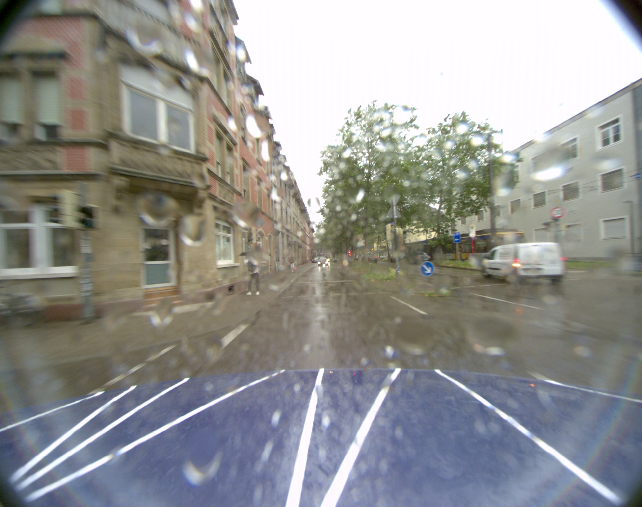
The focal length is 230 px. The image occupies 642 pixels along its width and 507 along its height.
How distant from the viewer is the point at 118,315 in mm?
6115

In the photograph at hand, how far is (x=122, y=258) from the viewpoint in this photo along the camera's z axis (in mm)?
6258

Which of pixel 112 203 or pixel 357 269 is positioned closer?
pixel 112 203

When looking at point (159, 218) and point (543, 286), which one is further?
point (543, 286)

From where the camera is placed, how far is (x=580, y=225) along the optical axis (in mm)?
20412

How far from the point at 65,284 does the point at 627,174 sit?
107 feet

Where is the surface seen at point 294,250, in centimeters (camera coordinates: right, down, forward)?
(-387, -76, 3137)

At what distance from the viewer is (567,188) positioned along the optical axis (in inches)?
842

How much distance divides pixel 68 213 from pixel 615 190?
1257 inches

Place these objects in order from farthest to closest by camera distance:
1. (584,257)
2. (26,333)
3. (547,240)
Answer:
(547,240) > (584,257) > (26,333)

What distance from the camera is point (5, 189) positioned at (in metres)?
5.71

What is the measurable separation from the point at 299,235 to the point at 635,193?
3506cm

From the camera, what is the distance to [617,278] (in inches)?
406

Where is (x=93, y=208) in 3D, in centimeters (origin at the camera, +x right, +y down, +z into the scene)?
(-598, -123, 588)

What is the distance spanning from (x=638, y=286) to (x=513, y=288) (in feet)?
13.7

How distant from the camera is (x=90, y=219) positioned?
5443mm

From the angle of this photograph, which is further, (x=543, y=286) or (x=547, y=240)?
(x=547, y=240)

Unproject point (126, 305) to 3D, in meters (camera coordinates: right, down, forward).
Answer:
(-5.44, 1.36, 6.26)

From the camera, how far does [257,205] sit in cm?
1460

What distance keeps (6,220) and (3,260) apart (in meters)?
1.11

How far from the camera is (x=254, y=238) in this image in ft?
38.5

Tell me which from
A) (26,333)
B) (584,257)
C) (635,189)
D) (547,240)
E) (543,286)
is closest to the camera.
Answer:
(26,333)

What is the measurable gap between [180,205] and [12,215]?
3.89m
